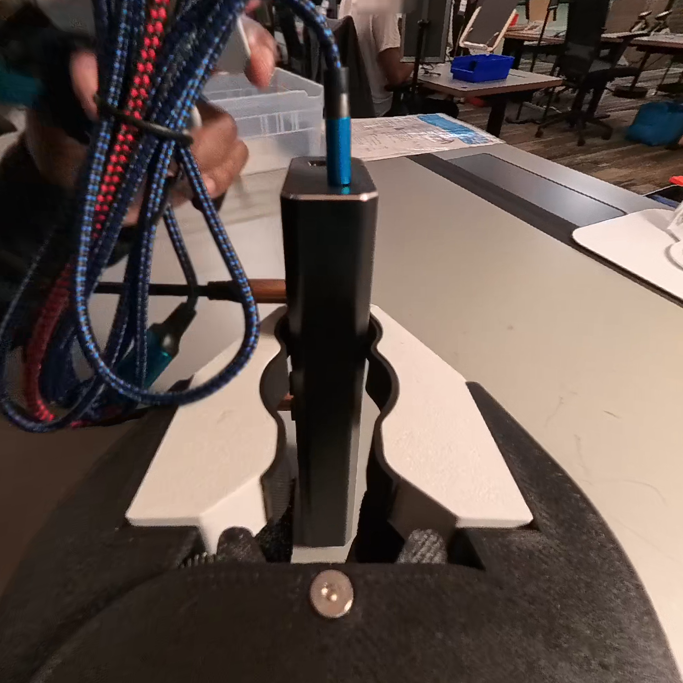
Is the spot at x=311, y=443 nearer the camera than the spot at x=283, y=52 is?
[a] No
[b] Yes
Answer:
b
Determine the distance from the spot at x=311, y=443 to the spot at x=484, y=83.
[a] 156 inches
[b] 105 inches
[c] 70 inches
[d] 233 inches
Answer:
b
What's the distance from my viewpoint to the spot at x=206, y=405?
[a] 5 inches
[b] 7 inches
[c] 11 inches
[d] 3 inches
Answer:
d
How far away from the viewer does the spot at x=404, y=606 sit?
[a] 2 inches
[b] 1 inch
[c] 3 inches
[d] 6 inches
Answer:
a
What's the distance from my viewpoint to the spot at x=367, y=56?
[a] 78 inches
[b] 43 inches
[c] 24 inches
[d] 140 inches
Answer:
a
